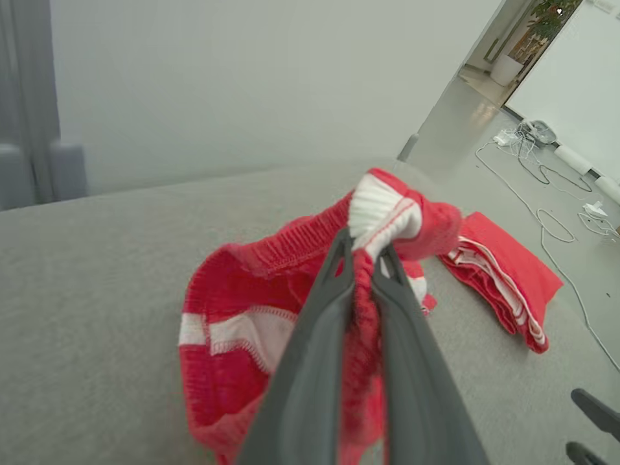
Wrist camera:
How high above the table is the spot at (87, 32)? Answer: 2.1 inches
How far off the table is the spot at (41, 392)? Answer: 0.0 inches
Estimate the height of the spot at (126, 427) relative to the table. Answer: 0.0 inches
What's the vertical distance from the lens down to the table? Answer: 8.6 inches
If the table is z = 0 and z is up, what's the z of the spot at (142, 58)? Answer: 1.1 inches
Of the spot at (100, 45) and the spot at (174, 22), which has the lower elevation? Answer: The spot at (100, 45)
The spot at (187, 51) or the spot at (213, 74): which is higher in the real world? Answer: The spot at (187, 51)
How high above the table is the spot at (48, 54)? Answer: 0.7 inches
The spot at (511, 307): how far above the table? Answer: 0.6 inches
